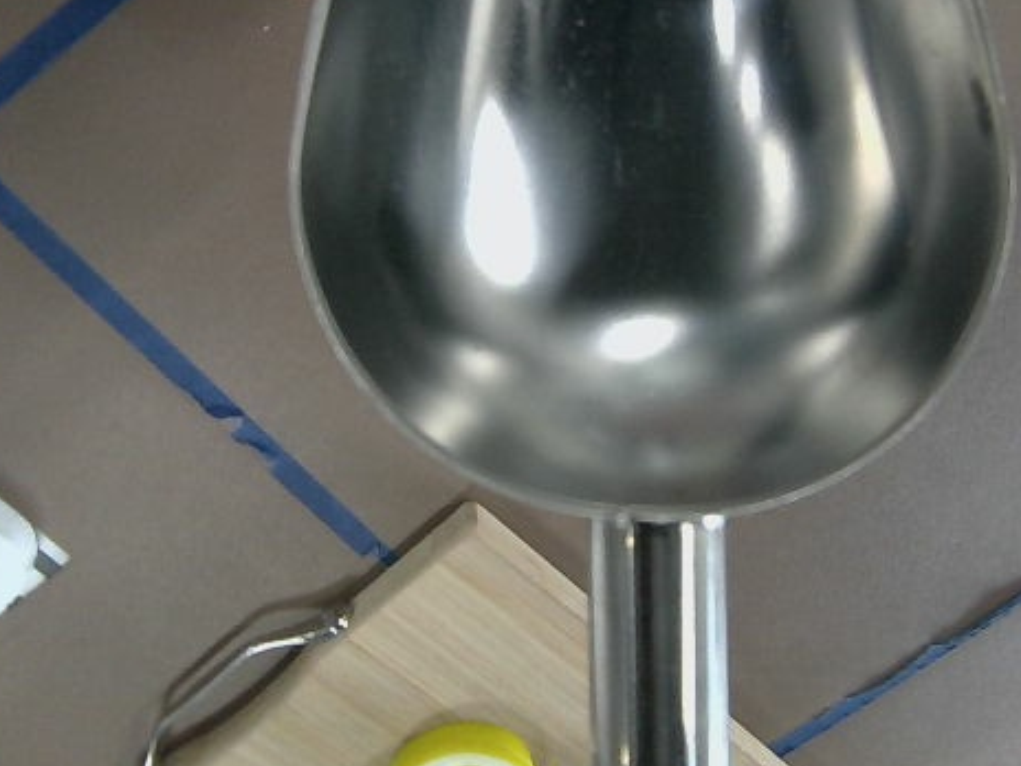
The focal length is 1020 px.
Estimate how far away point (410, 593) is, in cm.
36.5
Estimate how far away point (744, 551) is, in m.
0.399
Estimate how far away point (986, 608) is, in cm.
42.7
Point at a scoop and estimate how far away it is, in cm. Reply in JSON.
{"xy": [650, 170], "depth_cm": 9.2}
